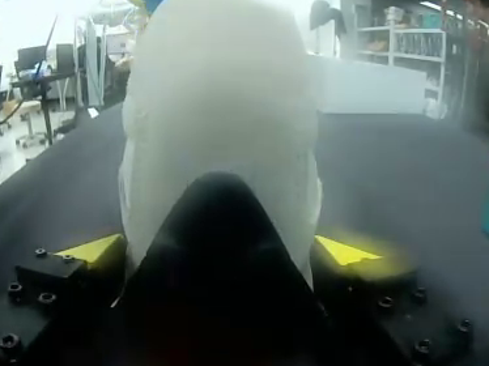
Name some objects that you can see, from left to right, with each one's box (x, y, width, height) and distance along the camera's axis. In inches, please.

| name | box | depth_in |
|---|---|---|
| desk | [10, 72, 65, 74] | 69.1 |
| computer monitor | [56, 44, 20, 29] | 78.5 |
| white metal shelf | [357, 25, 90, 86] | 138.9 |

